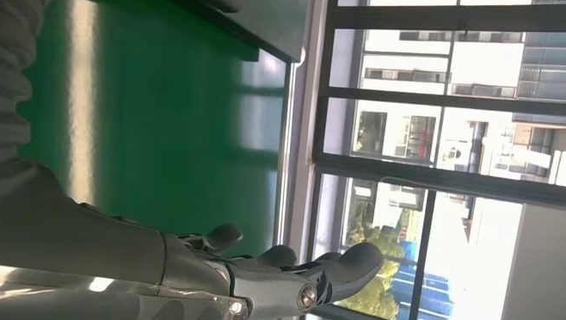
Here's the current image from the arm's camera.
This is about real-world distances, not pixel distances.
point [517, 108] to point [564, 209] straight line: 0.76 m
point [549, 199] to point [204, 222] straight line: 2.74 m
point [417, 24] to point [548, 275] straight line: 2.01 m
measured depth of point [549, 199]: 2.54 m
